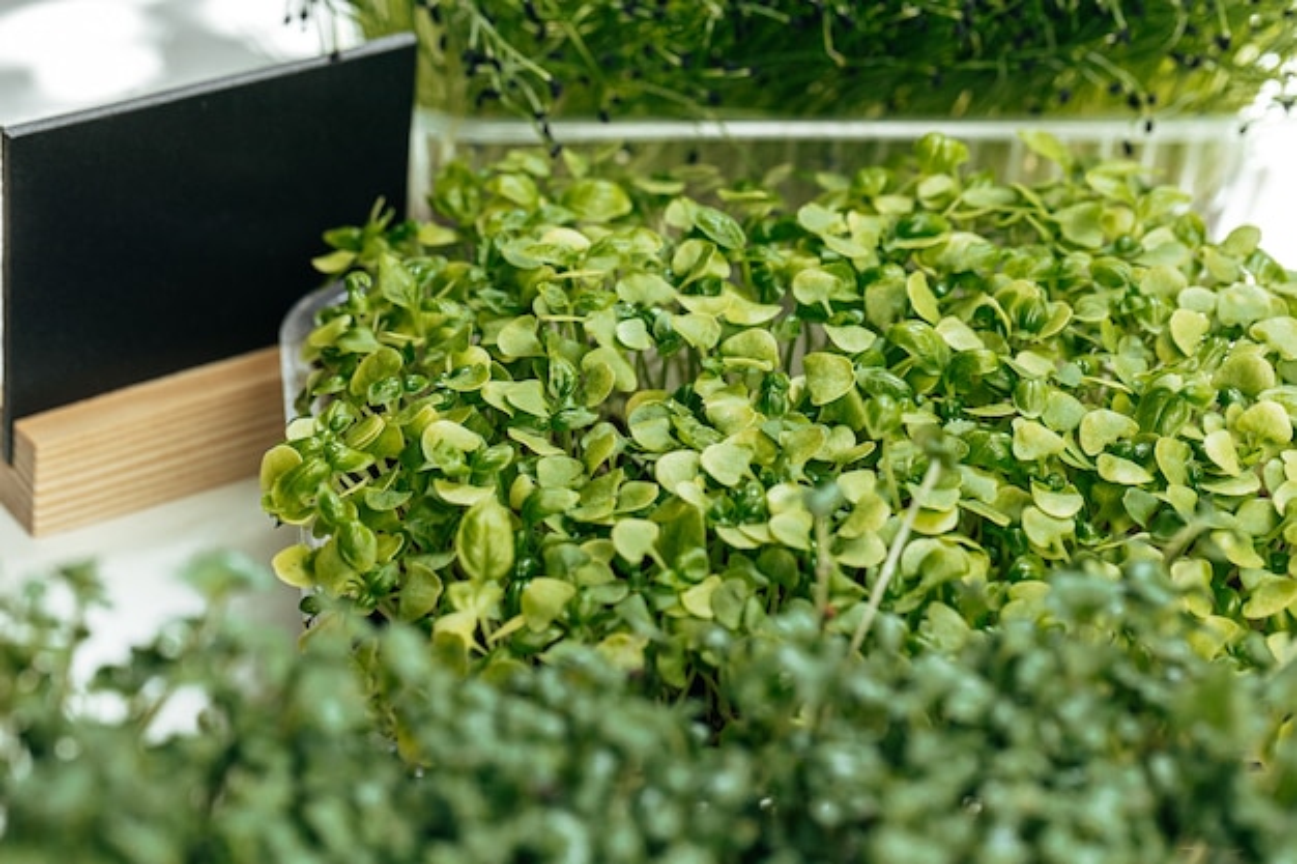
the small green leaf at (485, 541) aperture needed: 0.9 cm
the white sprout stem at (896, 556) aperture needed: 0.2 cm
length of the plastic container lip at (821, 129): 18.3 cm
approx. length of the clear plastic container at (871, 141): 18.9 cm
